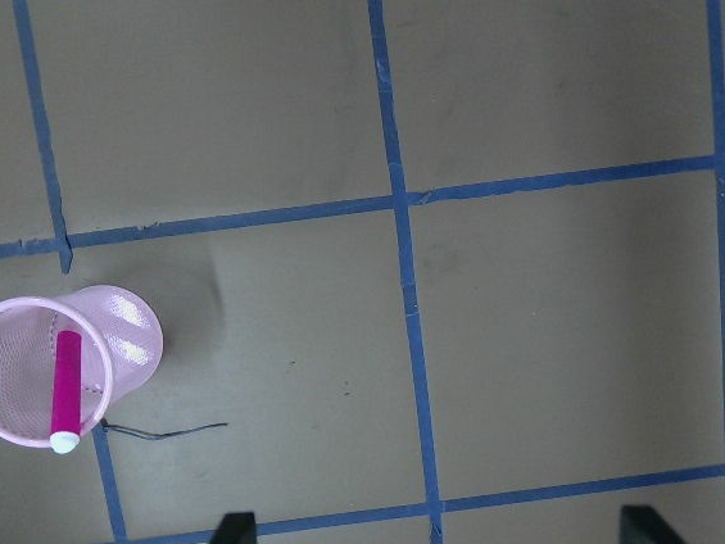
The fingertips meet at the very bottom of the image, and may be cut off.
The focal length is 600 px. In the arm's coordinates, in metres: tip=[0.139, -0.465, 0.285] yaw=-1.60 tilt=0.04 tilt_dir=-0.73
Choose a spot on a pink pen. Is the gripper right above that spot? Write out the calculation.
Pink pen: at (69, 340)
Going straight down, the gripper lands at: (397, 353)
Gap right in the image ≈ -0.221 m
Gap up in the image ≈ 0.022 m
Image right, in the arm's axes = (cos(yaw), sin(yaw)) = (cos(-1.60), sin(-1.60)) = (-0.029, -1.000)
Image up, in the arm's axes = (-sin(yaw), cos(yaw)) = (1.000, -0.029)
Move = gap right × image right + gap up × image up = -0.221 × (-0.029, -1.000) + 0.022 × (1.000, -0.029) = (0.028, 0.220) m
New position = tip + move = (0.139, -0.465) + (0.028, 0.220) = (0.167, -0.245) m
Distance to move = √(0.028² + 0.220²) = 0.222 m
Lined up (within 0.02 m)? 0.222 ≥ 0.02, so no
